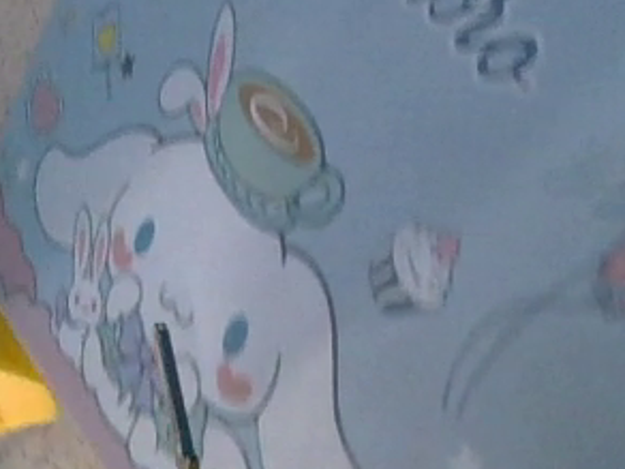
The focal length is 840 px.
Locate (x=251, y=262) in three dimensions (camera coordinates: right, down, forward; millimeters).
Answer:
(-11, 5, 154)

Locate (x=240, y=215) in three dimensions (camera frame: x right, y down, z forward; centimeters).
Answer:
(-1.4, -0.4, 15.7)

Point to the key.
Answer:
(183, 429)

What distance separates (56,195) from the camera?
7.78 inches

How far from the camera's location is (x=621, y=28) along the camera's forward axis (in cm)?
11.6

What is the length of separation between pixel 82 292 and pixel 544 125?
110mm

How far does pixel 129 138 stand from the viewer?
0.18m

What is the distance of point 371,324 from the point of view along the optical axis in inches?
5.31

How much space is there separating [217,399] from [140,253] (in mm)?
38

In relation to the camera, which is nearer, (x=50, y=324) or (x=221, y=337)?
(x=221, y=337)

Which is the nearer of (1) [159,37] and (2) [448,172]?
(2) [448,172]

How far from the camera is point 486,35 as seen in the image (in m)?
0.13

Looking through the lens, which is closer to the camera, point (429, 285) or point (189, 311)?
point (429, 285)

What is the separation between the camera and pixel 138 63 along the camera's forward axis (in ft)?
0.60

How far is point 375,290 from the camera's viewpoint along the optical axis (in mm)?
136

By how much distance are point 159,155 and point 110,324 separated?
0.04 metres

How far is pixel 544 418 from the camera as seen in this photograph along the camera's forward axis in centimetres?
11.6
